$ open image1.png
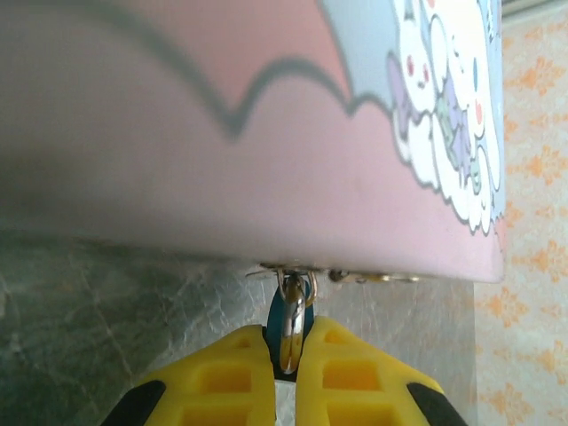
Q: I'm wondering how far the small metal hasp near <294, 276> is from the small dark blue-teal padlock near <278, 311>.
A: about 0.009 m
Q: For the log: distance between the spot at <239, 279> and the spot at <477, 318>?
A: about 0.552 m
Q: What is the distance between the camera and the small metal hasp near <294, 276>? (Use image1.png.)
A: about 0.078 m
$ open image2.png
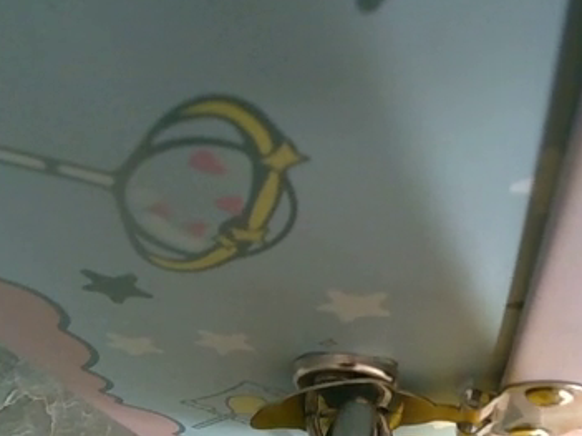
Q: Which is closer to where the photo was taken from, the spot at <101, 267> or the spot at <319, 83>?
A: the spot at <319, 83>
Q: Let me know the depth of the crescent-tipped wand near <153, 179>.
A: about 0.060 m
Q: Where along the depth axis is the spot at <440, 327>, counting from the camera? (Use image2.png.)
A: about 0.074 m
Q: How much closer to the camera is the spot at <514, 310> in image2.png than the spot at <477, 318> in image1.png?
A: 0.475 m
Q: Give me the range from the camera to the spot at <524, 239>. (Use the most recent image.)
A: about 0.060 m
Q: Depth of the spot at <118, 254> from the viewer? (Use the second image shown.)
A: about 0.071 m
